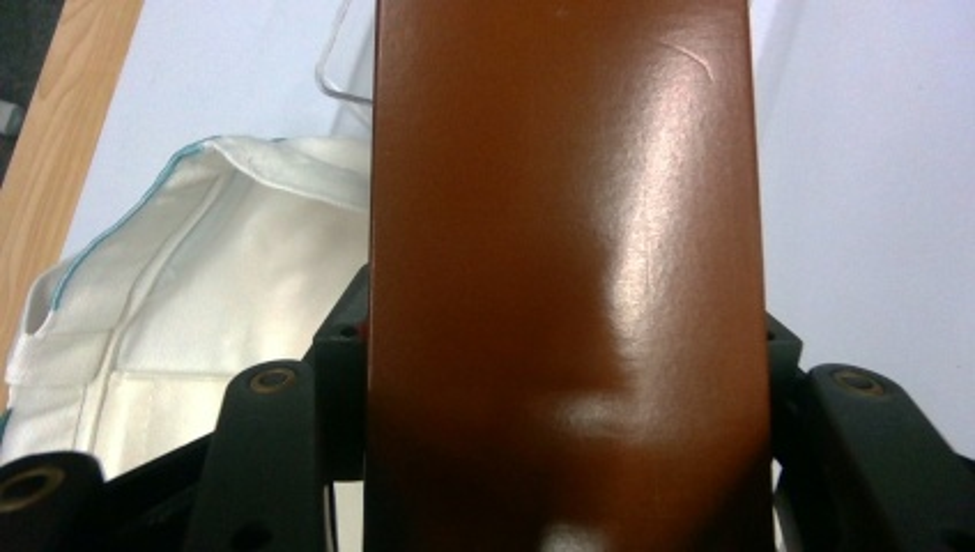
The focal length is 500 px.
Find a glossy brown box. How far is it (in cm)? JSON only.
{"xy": [571, 385], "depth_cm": 7.0}
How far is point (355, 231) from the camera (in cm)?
23.3
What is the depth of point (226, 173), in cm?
17.8
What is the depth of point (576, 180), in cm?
7.3
